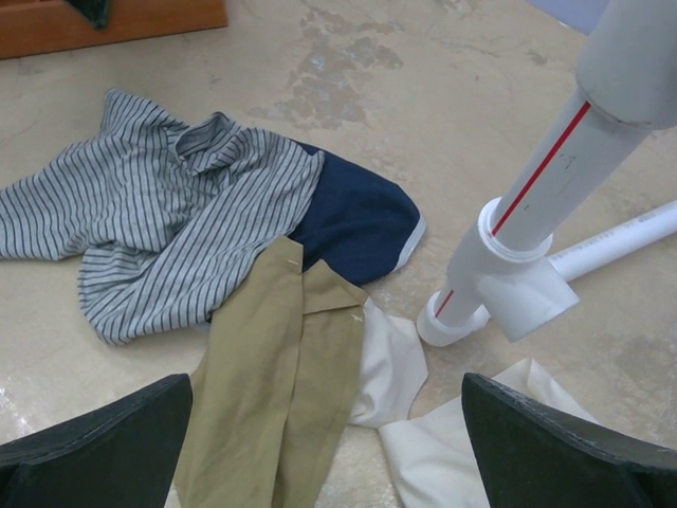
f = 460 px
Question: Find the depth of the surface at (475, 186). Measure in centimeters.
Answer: 42.5

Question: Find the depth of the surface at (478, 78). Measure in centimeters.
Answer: 48.3

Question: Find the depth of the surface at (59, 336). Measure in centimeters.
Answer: 35.2

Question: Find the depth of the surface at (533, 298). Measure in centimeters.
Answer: 20.7

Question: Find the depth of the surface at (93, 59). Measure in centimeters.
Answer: 47.3

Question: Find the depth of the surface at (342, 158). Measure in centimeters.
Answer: 41.4

